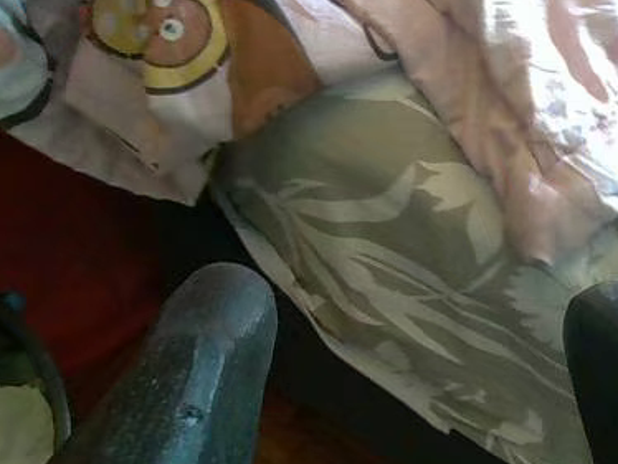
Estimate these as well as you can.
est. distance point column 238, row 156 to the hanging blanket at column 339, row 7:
0.141m.
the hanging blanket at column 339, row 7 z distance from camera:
0.430m.
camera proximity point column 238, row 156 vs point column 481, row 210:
Point column 481, row 210.
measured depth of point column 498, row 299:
0.438m.
